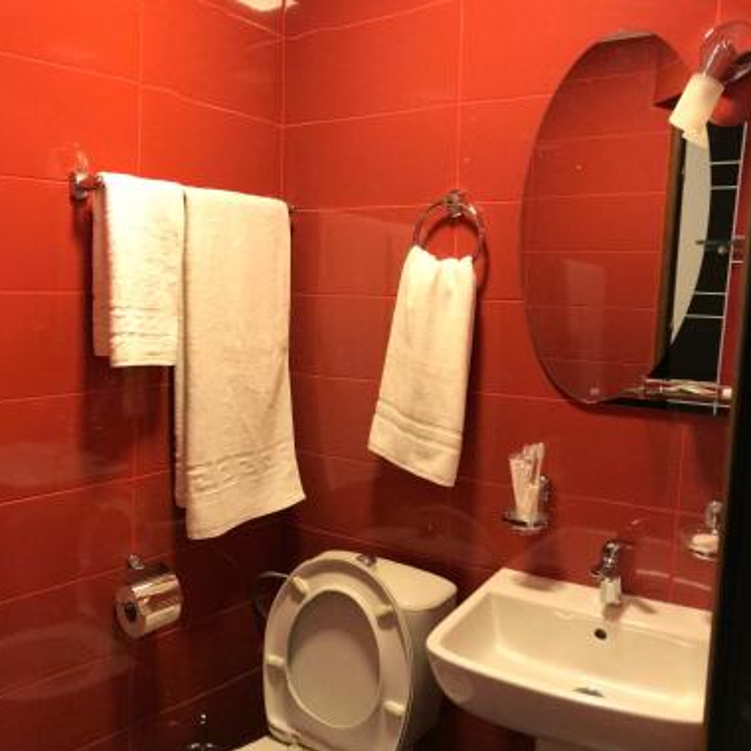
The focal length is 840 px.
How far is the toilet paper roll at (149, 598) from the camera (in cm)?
196.1
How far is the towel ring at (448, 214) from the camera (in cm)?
197.5
